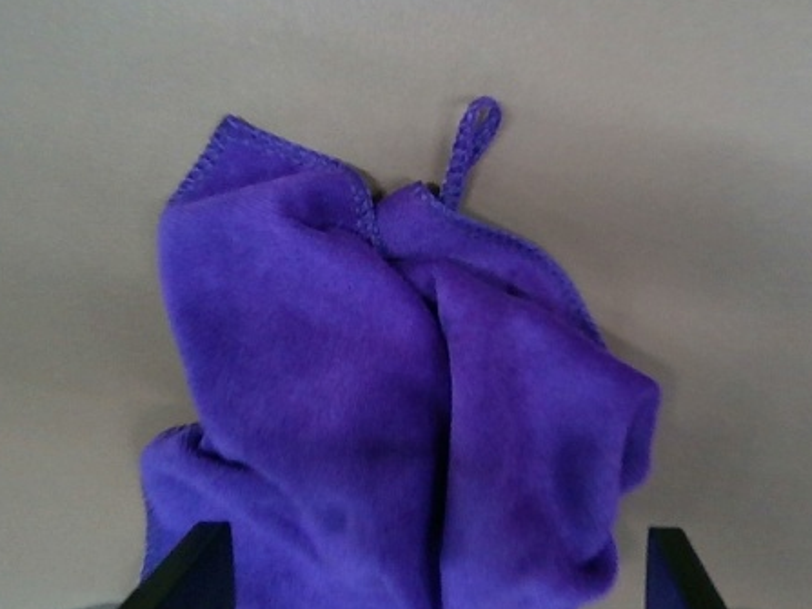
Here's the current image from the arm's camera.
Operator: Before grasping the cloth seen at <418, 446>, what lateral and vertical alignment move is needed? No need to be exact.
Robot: left by 11 mm, then up by 7 mm
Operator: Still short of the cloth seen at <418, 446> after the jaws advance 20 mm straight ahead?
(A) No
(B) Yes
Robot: B
